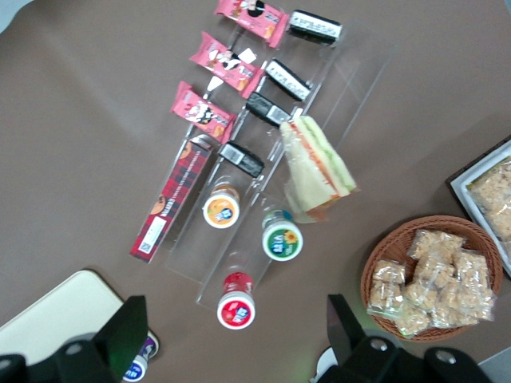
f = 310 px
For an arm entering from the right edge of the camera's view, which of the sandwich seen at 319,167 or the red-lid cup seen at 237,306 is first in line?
The sandwich.
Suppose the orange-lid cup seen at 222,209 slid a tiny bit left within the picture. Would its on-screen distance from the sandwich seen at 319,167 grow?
Yes.
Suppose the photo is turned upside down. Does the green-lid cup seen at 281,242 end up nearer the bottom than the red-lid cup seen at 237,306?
Yes.
